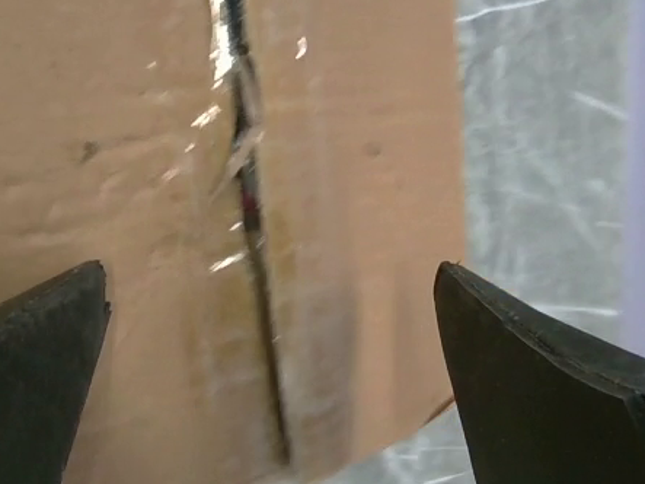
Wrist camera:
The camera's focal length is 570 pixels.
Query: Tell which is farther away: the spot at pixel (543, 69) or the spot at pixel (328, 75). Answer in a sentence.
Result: It's the spot at pixel (543, 69).
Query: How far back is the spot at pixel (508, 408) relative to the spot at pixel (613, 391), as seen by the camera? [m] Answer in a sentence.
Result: I'd say 0.028 m.
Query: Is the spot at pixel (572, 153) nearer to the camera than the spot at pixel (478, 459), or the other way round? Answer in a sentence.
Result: Pretty sure it's the spot at pixel (478, 459).
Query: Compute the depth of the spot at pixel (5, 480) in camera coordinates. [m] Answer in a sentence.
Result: That's 0.098 m.
